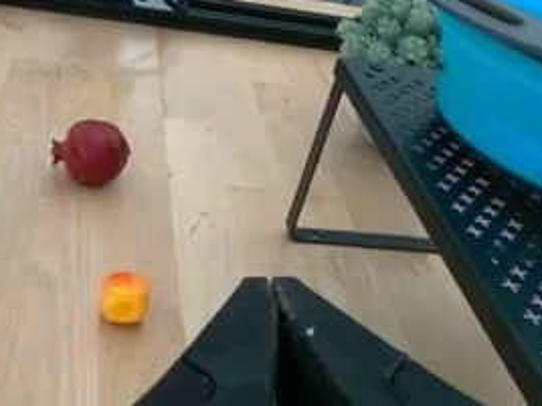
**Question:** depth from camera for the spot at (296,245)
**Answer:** 47.4 centimeters

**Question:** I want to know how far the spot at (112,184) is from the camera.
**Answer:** 47.6 centimeters

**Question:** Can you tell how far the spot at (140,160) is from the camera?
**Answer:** 51.1 centimeters

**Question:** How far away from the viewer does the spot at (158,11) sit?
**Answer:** 73.4 centimeters

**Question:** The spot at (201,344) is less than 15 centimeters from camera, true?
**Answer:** Yes

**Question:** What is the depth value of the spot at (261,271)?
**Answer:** 44.1 centimeters

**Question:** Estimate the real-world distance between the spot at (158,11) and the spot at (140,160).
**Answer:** 29.2 centimeters

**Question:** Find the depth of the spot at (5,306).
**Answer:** 35.8 centimeters

